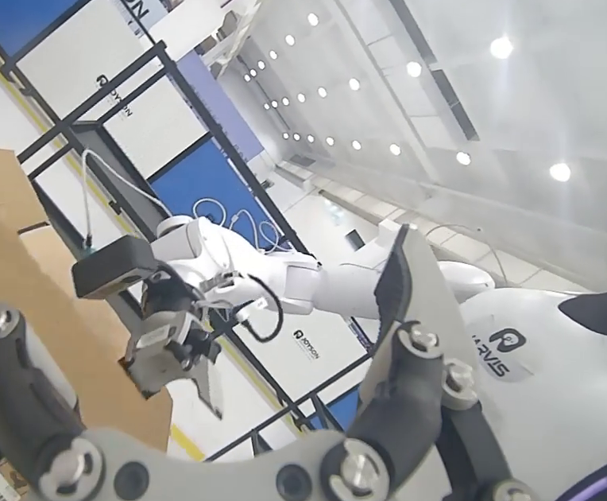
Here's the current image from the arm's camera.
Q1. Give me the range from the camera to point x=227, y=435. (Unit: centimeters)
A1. 254.0 centimeters

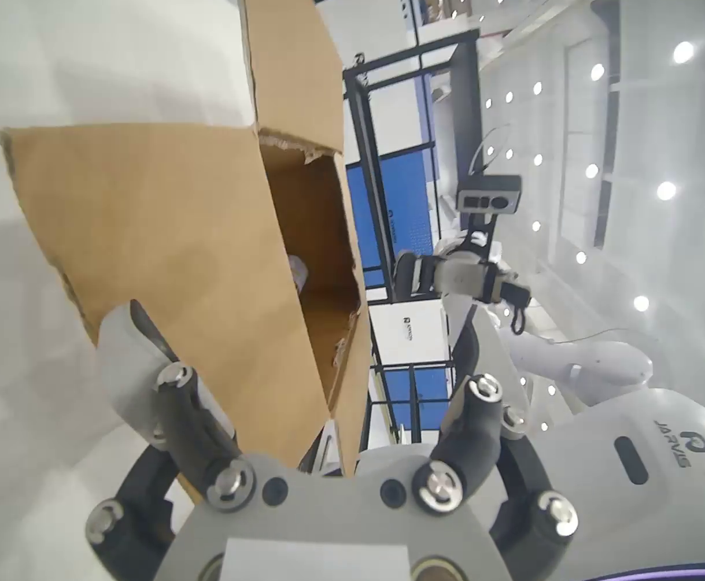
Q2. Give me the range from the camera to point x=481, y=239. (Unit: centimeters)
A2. 38.7 centimeters

